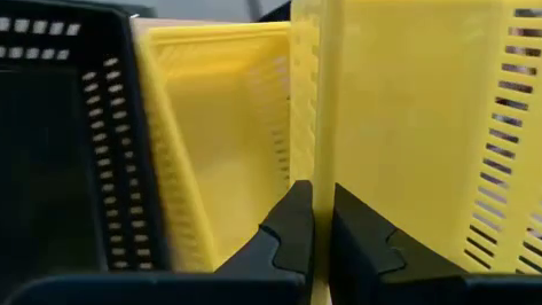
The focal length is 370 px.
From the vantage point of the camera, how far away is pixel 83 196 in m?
0.218

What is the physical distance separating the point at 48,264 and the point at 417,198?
0.643 ft

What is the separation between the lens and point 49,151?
0.699ft

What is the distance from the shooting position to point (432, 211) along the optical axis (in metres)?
0.183

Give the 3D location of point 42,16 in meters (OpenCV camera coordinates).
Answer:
(-0.106, -0.063, 0.174)

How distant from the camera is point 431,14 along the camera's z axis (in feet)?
0.509

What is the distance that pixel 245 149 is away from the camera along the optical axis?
0.276 meters

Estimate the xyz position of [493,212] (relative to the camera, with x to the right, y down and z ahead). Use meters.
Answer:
(0.108, 0.029, 0.175)

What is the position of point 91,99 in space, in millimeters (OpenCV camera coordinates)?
(-100, -30, 210)

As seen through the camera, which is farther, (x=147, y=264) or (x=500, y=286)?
(x=147, y=264)

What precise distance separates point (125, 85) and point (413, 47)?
0.140m

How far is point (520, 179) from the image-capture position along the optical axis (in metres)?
0.163

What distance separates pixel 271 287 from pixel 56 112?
22.0 centimetres

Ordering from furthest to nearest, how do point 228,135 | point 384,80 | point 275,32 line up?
point 228,135 > point 275,32 > point 384,80

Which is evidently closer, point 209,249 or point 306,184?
point 306,184

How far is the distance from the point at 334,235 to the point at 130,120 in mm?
139

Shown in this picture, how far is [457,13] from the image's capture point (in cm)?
15.6

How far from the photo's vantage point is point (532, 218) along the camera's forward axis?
0.161m

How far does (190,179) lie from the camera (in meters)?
0.188

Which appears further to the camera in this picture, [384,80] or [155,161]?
[155,161]

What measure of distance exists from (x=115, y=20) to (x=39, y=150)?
0.086 m

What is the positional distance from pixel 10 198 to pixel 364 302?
204mm

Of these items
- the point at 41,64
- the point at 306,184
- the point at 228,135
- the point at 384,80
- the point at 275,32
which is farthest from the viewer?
the point at 228,135
